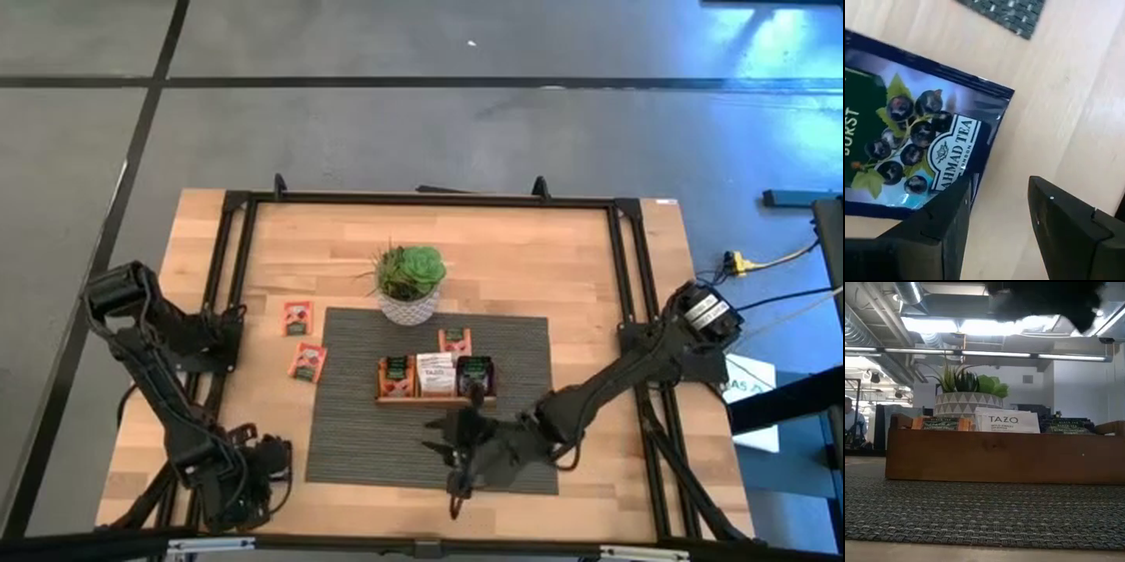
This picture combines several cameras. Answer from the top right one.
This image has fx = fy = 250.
### How far across, left or right, is the dark blue tea sachet near (884, 135) from the jaws?
1.6 in to the left

### Relative to the claw's center line in the wrist camera, how far up or down is the dark blue tea sachet near (884, 135)?
1.0 in up

